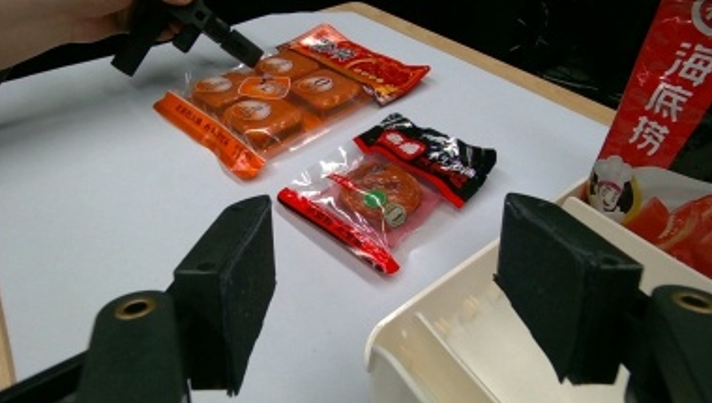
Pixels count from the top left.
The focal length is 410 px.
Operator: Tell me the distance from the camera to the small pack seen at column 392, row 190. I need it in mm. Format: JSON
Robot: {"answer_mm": 311}
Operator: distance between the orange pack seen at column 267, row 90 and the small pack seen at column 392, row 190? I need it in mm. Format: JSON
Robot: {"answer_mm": 188}
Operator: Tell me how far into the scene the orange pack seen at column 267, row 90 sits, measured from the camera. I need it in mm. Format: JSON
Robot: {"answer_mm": 413}
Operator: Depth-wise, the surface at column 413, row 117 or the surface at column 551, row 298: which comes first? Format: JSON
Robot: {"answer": "surface at column 551, row 298"}
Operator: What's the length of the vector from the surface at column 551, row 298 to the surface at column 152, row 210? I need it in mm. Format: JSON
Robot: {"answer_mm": 314}
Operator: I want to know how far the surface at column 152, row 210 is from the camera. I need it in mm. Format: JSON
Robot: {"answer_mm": 321}
